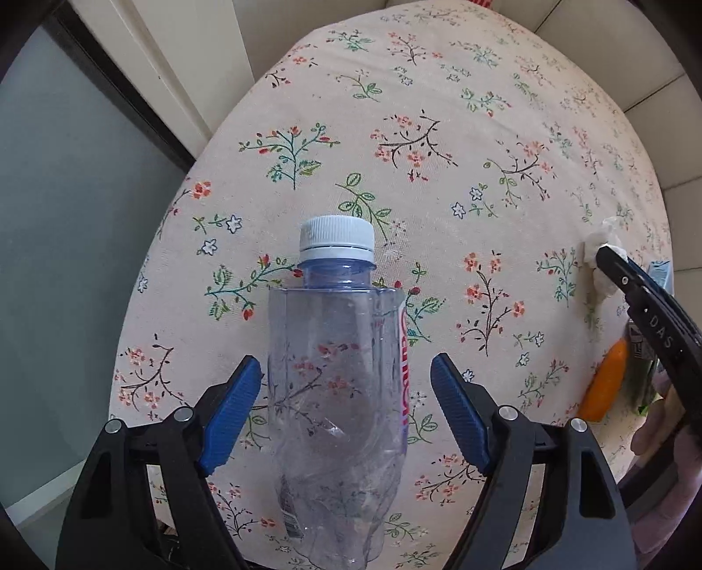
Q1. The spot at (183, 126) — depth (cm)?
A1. Approximately 12 cm.

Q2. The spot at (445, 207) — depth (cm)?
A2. Approximately 15 cm.

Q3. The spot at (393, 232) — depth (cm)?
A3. Approximately 14 cm.

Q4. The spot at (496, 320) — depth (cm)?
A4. Approximately 15 cm.

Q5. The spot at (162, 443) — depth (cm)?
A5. Approximately 5 cm.

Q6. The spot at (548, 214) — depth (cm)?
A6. Approximately 15 cm.

